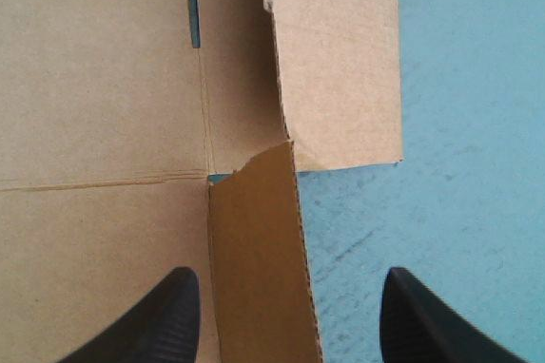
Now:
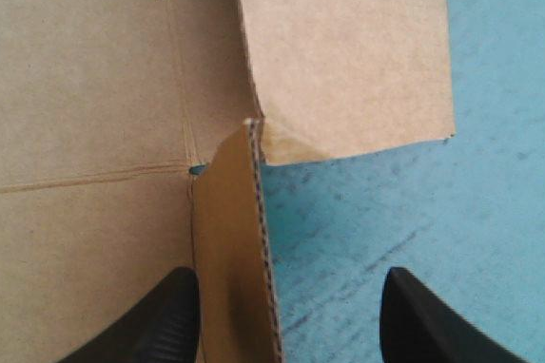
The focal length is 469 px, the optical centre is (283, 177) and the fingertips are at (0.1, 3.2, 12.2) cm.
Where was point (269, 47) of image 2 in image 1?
[293, 94]
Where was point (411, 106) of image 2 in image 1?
[376, 137]
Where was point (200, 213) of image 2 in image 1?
[220, 210]
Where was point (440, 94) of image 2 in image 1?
[394, 130]
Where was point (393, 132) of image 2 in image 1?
[364, 154]
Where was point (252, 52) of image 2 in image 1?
[283, 96]
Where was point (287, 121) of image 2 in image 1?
[302, 142]
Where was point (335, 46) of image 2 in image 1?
[331, 93]
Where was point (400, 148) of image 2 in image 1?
[365, 167]
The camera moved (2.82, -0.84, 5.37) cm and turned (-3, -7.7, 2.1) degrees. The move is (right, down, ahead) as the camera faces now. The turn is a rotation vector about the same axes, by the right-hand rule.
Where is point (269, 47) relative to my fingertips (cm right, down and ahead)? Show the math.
Same point in image 1: (293, 94)
Lens distortion: small
Corrected for the turn = (293, 94) rotated by (3, 7.7, -2.1) degrees = (353, 66)
Disparity in x = 353 - 269 = 84 px
Pixels from centre = 353 - 283 = 70 px
Depth = (focal length × move right - pixels from centre × move ahead) / disparity = (469 × 2.82 - 70 × 5.37) / 84 = (1322.58 - 375.9) / 84 = 946.68 / 84 = 11.3 cm
Right of the camera = (x - centre x) × depth / focal length = (269 - 283) × 11.3 / 469 = -0.3 cm
Down from the camera = (y - centre y) × depth / focal length = (47 - 177) × 11.3 / 469 = -3.1 cm
Offset = (right, down, depth) - fingertips = (-0.3, -3.1, 11.3) - (0.1, 3.2, 12.2) = (-0.4, -6.3, -0.9) cm
Is that point where the fingertips would close? no
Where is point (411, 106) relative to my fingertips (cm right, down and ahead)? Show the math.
Same point in image 1: (376, 137)
Lens distortion: small
Corrected for the turn = (376, 137) rotated by (3, 7.7, -2.1) degrees = (442, 105)
Disparity in x = 442 - 411 = 31 px
Pixels from centre = 442 - 283 = 159 px
Depth = (focal length × move right - pixels from centre × move ahead) / disparity = (469 × 2.82 - 159 × 5.37) / 31 = (1322.58 - 853.83) / 31 = 468.75 / 31 = 15.1 cm
Right of the camera = (x - centre x) × depth / focal length = (411 - 283) × 15.1 / 469 = 4.1 cm
Down from the camera = (y - centre y) × depth / focal length = (106 - 177) × 15.1 / 469 = -2.3 cm
Offset = (right, down, depth) - fingertips = (4.1, -2.3, 15.1) - (0.1, 3.2, 12.2) = (4.0, -5.5, 2.9) cm
Is that point where the fingertips would close? no
